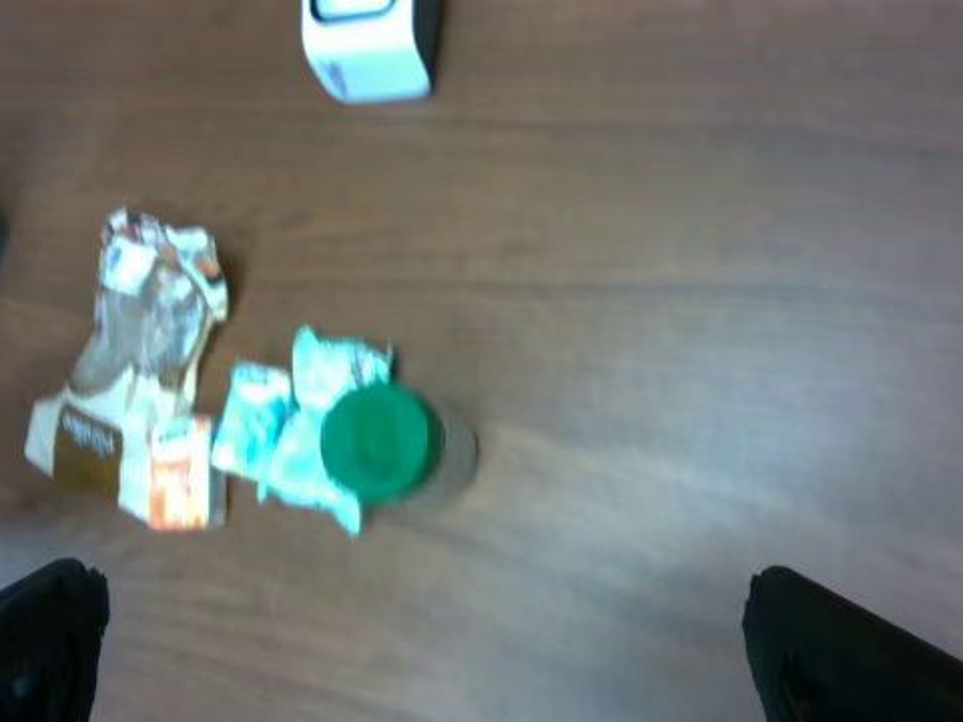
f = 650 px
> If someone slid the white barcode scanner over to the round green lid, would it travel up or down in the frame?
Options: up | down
down
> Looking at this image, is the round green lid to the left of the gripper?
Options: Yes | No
Yes
